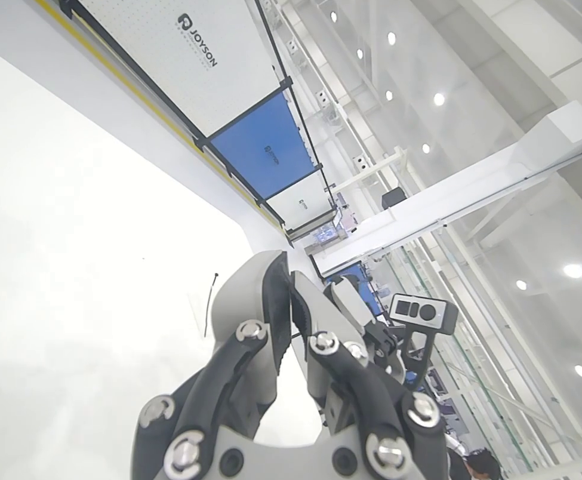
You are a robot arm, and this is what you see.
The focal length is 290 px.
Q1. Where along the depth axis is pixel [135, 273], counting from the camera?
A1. roughly 345 millimeters

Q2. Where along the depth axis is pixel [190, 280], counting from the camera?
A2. roughly 458 millimeters

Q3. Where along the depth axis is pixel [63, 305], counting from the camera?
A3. roughly 239 millimeters

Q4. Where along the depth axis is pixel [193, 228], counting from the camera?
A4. roughly 542 millimeters

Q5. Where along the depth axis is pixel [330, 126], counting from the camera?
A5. roughly 4673 millimeters

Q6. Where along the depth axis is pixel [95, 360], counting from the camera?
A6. roughly 242 millimeters

